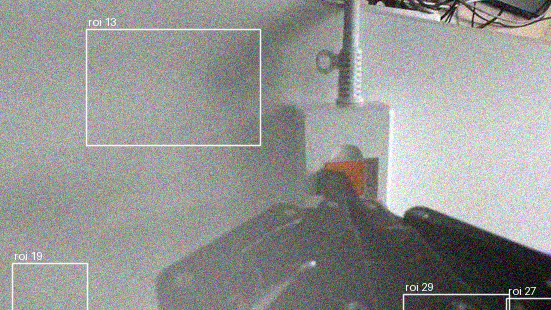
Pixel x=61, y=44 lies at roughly 18.7 cm from the camera.
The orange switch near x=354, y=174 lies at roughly 17.1 cm from the camera.
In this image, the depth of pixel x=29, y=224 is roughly 21.8 cm.
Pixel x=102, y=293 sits 23.5 cm from the camera.
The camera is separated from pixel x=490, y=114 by 20.3 cm.
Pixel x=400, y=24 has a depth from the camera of 18.7 cm.
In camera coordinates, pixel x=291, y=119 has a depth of 20.1 cm.
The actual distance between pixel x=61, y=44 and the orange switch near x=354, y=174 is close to 18.6 cm.
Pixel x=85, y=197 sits 21.3 cm from the camera.
